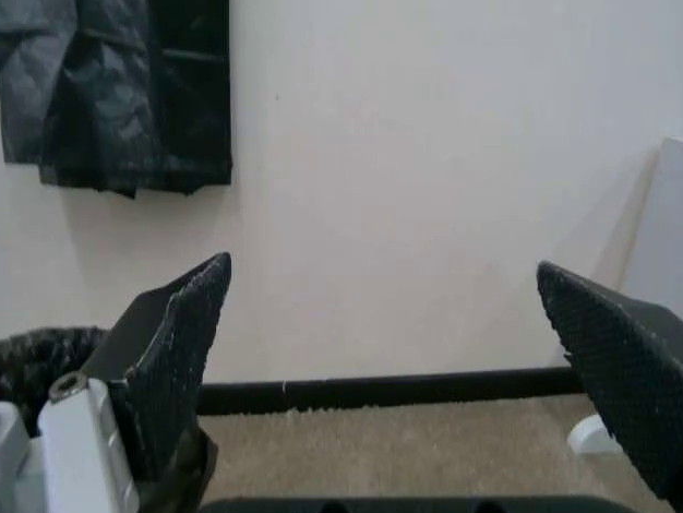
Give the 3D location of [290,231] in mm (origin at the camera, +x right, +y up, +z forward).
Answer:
(-87, 31, 600)

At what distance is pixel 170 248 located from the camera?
1.924 feet

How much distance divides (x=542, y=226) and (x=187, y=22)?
638mm

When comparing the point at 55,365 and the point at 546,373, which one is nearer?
the point at 55,365

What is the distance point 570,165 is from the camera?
0.622 meters

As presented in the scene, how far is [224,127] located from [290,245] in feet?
0.585

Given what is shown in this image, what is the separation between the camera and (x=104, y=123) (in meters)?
0.434

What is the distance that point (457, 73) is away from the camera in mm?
557

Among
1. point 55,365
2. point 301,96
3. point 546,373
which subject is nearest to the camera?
point 55,365

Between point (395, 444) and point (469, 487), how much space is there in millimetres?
133

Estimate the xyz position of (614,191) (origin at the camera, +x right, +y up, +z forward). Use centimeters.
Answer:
(50.6, 9.0, 64.7)

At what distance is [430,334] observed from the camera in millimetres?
691

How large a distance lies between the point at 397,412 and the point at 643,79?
0.620m

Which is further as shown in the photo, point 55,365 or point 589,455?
point 589,455

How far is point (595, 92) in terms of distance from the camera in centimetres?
59.0

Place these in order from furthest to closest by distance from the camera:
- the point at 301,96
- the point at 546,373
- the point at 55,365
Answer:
the point at 546,373 > the point at 301,96 > the point at 55,365

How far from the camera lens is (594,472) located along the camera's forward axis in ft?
1.974

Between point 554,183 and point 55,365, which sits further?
point 554,183

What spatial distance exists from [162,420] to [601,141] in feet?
2.478

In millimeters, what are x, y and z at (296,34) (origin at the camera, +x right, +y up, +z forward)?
(-67, 244, 516)

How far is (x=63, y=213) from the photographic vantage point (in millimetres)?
551

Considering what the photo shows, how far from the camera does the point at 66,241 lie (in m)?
0.563

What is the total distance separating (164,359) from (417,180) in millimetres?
558
